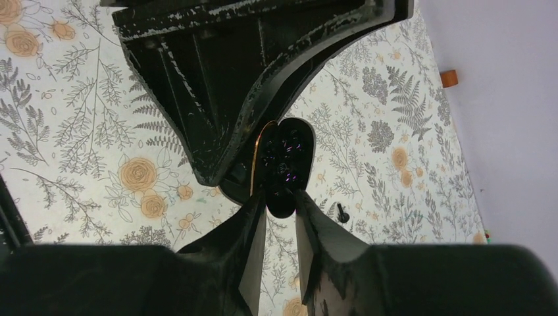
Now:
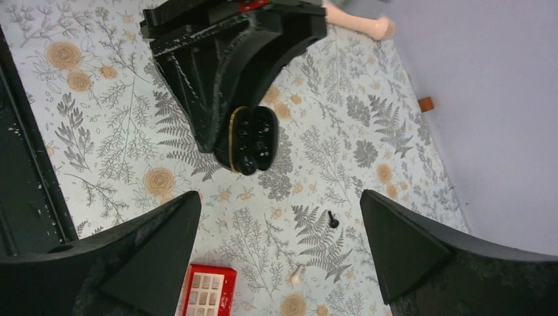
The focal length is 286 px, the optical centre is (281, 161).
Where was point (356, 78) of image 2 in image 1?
[375, 45]
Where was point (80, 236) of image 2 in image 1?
[39, 246]
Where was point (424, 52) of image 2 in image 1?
[454, 16]
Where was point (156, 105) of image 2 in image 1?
[130, 77]
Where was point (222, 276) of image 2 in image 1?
hidden
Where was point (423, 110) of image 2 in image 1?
[445, 86]
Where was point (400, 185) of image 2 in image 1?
[415, 172]
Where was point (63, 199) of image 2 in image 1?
[12, 200]
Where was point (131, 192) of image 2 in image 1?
[103, 189]
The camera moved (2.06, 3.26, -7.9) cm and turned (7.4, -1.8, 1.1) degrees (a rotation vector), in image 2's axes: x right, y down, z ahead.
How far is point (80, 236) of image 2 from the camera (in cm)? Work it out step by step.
Same point in image 1: (39, 246)
Lens distortion: small
Corrected for the turn = (39, 246) rotated by (-7.4, 1.8, -1.1) degrees = (45, 290)
Parallax in y = 290 - 236 = 54 px
Pixels from centre = 290 - 161 = 129 px
Depth = (focal length · move down - pixels from centre · move ahead) / parallax = (286 · 3.26 - 129 · (-7.9)) / 54 = (932.36 - (-1019.1)) / 54 = 1951.46 / 54 = 36.1 cm
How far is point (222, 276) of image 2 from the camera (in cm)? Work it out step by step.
Same point in image 1: hidden, so can't triangulate
Depth by eye ≈ 42.2 cm
